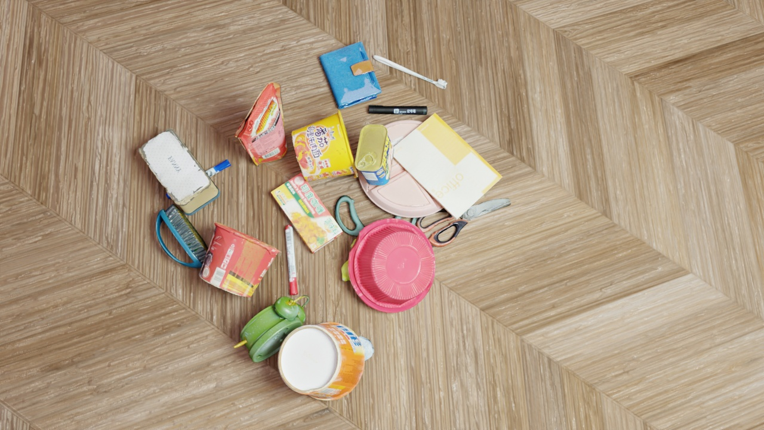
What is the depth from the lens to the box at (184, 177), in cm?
111.4
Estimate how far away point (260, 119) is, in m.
1.052
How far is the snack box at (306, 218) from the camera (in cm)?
114.8
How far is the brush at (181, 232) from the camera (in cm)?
110.1
